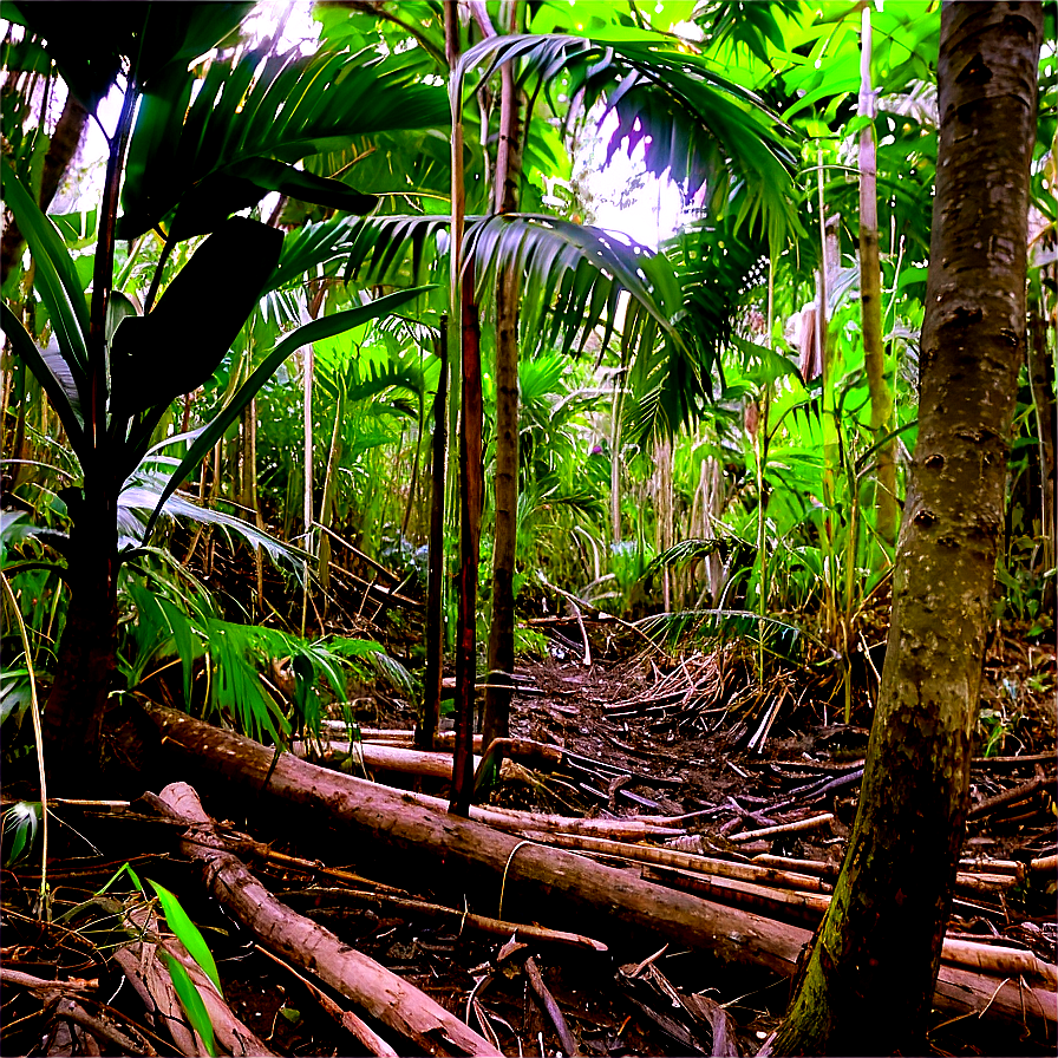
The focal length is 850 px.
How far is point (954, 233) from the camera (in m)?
1.882
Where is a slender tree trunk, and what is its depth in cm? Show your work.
Pixel: (940, 555)
Edges: (869, 1051), (1011, 2)
Apparent span = sqrt((1011 - 869)^2 + (1051 - 2)^2) = 1059 px
Real span ≈ 229.6 cm
Depth = focal length * real span / apparent span = 850 * 229.6 / 1059 = 184.3 cm
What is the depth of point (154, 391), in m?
2.298
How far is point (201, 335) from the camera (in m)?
2.301
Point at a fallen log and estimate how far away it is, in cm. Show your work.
Pixel: (684, 860)
Edges: (528, 834), (828, 886)
Apparent span = sqrt((828 - 528)^2 + (886 - 834)^2) = 304 px
Real span ≈ 98.6 cm
Depth = focal length * real span / apparent span = 850 * 98.6 / 304 = 275.7 cm
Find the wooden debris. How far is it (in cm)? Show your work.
Pixel: (467, 920)
Edges: (311, 889), (606, 948)
Apparent span = sqrt((606 - 311)^2 + (948 - 889)^2) = 301 px
Real span ≈ 88.8 cm
Depth = focal length * real span / apparent span = 850 * 88.8 / 301 = 250.8 cm
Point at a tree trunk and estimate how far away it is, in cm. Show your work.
Pixel: (505, 422)
Edges: (500, 735), (511, 8)
Apparent span = sqrt((511 - 500)^2 + (735 - 8)^2) = 727 px
Real span ≈ 309.2 cm
Depth = focal length * real span / apparent span = 850 * 309.2 / 727 = 361.5 cm
